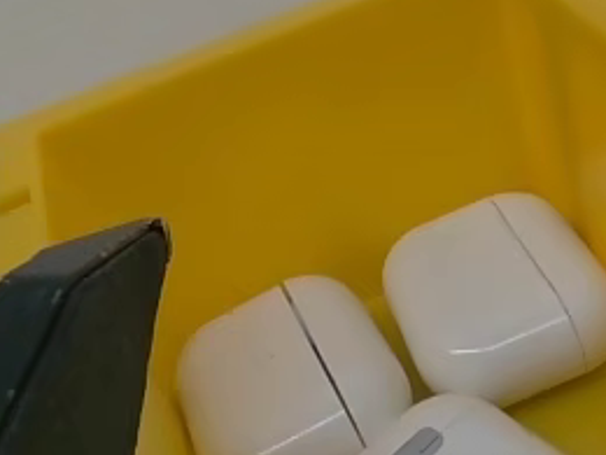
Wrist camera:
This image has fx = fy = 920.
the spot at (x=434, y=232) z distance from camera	20.9 cm
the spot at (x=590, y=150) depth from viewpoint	18.8 cm
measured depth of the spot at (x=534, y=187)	21.9 cm
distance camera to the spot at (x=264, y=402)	18.9 cm
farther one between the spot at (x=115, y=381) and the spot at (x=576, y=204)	The spot at (x=576, y=204)
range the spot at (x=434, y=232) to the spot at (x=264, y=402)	5.5 cm
